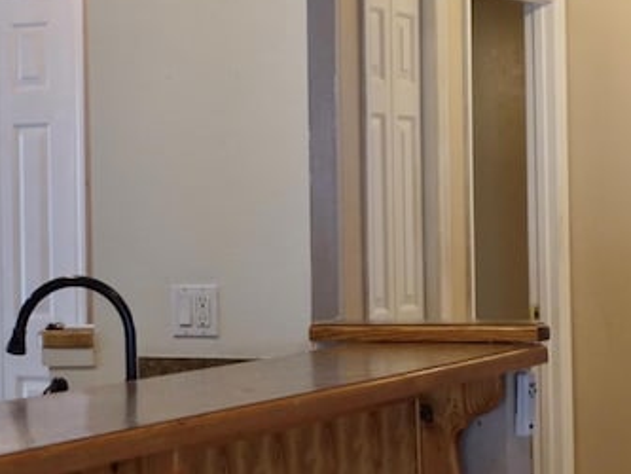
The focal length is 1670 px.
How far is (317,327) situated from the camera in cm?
316

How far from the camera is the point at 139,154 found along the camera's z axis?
3355mm

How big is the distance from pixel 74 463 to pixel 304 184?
149 cm

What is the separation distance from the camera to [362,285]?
4934 millimetres

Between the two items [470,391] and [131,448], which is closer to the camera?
[131,448]

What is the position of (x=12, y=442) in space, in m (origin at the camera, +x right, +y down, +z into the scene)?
(-0.31, 0.21, 1.74)

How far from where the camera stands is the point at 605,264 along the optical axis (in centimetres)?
600

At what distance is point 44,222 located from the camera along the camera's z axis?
532 centimetres

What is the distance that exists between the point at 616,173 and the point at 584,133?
19 cm

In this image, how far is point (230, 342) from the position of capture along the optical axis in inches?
128

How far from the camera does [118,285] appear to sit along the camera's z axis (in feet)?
11.1

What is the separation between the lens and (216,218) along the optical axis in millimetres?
3270

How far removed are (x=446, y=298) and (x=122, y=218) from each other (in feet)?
6.99

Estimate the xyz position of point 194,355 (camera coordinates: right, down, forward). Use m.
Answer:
(-0.24, 0.23, 3.30)

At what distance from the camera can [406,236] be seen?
520cm

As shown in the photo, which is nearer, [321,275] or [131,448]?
[131,448]

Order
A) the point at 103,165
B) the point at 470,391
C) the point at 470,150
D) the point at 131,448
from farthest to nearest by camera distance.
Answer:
the point at 470,150 → the point at 103,165 → the point at 470,391 → the point at 131,448

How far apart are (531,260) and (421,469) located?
3.12 m

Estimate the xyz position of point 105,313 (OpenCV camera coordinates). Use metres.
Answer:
(-0.44, 0.16, 3.47)

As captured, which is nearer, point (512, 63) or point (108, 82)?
point (108, 82)

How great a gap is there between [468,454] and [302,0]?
918 millimetres

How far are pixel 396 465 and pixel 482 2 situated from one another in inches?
141

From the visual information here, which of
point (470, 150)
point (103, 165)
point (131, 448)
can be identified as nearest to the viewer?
point (131, 448)
